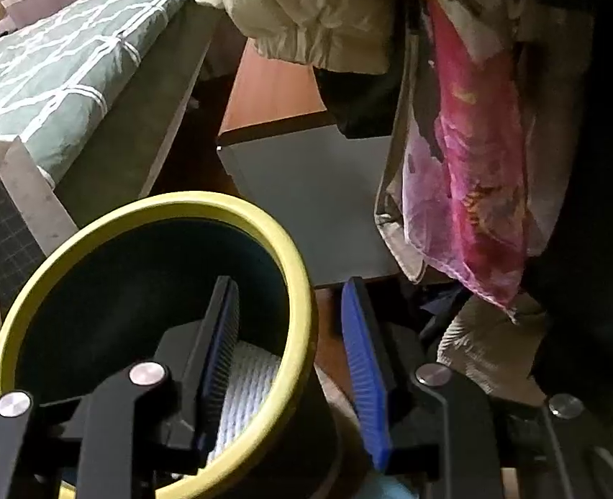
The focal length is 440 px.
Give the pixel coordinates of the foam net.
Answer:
(247,396)

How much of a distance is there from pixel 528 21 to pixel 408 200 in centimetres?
13.0

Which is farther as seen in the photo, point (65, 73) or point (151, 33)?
point (151, 33)

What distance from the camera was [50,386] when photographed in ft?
0.95

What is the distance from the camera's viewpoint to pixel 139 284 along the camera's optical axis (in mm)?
352

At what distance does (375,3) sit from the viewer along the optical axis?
7.47 inches

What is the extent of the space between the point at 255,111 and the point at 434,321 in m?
0.39

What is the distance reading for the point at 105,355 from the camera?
0.35 m

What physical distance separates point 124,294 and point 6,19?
3.56 m

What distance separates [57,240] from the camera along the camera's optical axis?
607 millimetres

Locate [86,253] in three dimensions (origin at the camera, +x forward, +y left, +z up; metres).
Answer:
(0.321, 0.174, -0.007)

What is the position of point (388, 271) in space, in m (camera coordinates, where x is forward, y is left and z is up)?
(0.803, -0.149, -0.043)

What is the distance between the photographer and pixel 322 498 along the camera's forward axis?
448 mm

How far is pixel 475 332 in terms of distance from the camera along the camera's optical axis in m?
0.32

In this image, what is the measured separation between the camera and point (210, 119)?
1.85 metres

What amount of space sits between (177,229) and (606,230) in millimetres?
284

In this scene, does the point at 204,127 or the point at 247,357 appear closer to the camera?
the point at 247,357

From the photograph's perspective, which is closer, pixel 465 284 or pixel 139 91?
pixel 465 284
